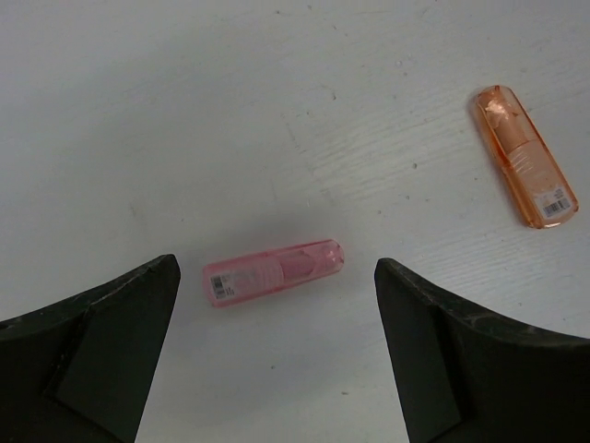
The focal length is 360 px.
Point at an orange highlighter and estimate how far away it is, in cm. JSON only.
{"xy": [544, 196], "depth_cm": 19.7}
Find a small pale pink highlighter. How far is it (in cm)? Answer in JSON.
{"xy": [236, 281], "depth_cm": 21.3}
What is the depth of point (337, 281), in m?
0.222
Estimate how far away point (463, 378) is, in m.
0.074
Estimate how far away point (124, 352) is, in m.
0.104
